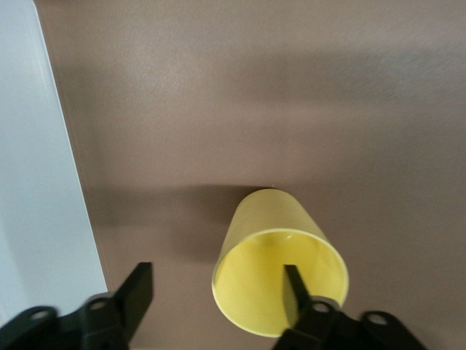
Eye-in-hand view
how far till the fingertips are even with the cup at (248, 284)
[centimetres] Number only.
3.2
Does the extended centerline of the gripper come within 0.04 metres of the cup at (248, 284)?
yes
